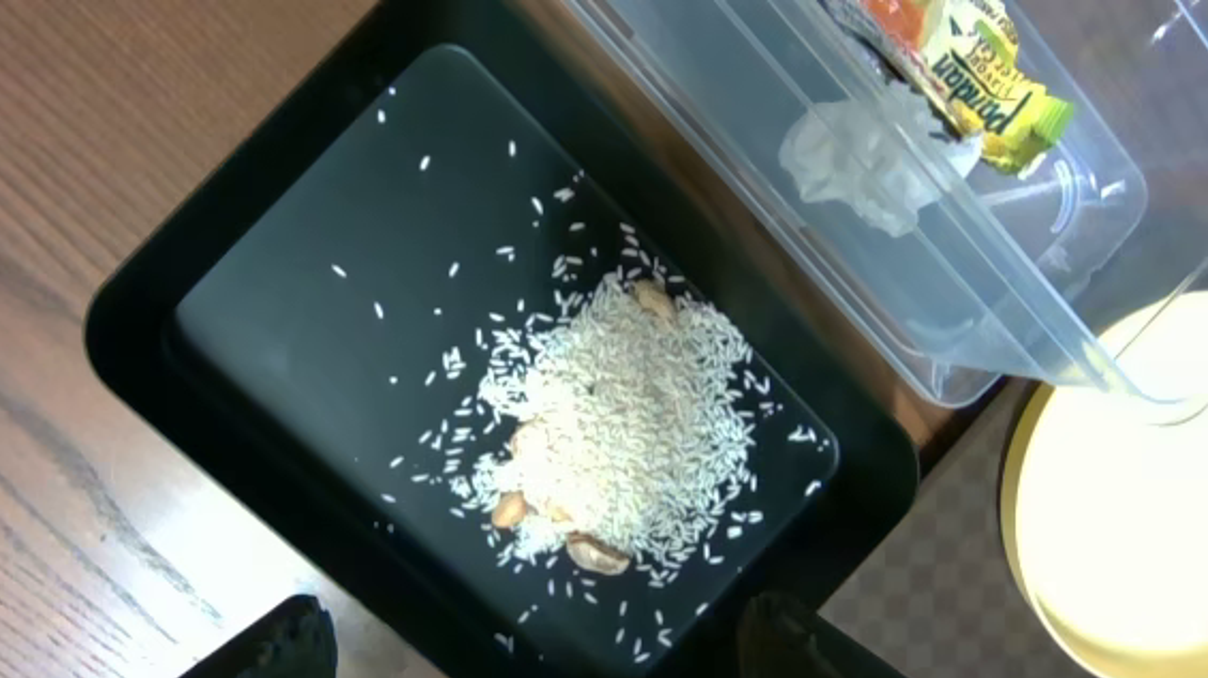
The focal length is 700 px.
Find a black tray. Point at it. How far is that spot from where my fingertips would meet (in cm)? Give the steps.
Where the fingertips would meet: at (524, 631), depth ≈ 9.5 cm
Black tray: at (242, 345), depth ≈ 27.1 cm
Ahead = object depth - fingertip depth = 27.1 - 9.5 = 17.6 cm
Right of the fingertips ≈ -11.2 cm
Down from the fingertips ≈ -5.0 cm
Straight-line distance = √(ahead² + right² + down²) = √(17.6² + (-11.2)² + (-5.0)²) = 21.5 cm
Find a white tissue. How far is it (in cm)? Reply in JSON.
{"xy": [860, 172], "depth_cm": 24.0}
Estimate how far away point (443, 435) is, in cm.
28.4
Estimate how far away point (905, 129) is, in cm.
19.7
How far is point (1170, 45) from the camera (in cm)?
30.9
